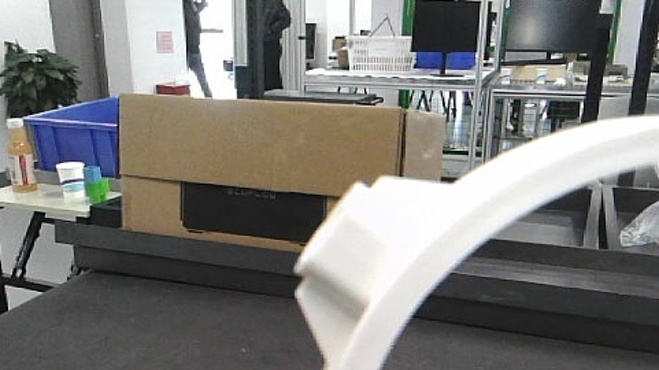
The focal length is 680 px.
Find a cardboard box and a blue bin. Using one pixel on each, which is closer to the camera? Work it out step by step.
Cardboard box: at (244, 171), depth ≈ 102.0 cm
Blue bin: at (77, 133), depth ≈ 176.0 cm
Depths: 102.0 < 176.0
Closer to the camera: cardboard box
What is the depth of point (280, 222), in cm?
102.4
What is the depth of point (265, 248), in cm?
101.7
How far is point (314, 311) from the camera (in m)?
0.107
